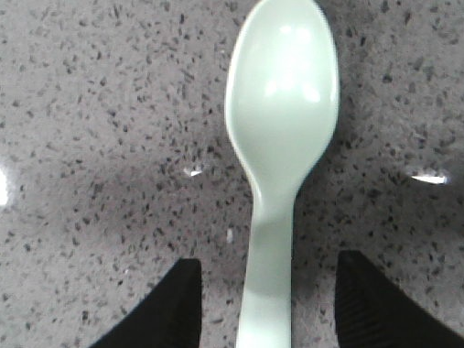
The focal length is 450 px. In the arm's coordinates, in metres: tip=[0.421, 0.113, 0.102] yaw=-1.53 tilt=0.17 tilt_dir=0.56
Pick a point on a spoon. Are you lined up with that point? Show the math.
Spoon: at (283, 80)
Spot straight below the gripper: (270, 245)
Error right in the picture ≈ 0.003 m
Error up in the picture ≈ 0.052 m
Picture right, in the arm's axes = (cos(yaw), sin(yaw)) = (cos(-1.53), sin(-1.53)) = (0.041, -0.999)
Picture up, in the arm's axes = (-sin(yaw), cos(yaw)) = (0.999, 0.041)
Move = error right × picture right + error up × picture up = 0.003 × (0.041, -0.999) + 0.052 × (0.999, 0.041) = (0.052, -0.001) m
New position = tip + move = (0.421, 0.113) + (0.052, -0.001) = (0.473, 0.112) m
Distance to move = √(0.052² + (-0.001)²) = 0.052 m
Lined up (within 0.02 m)? 0.052 ≥ 0.02, so no
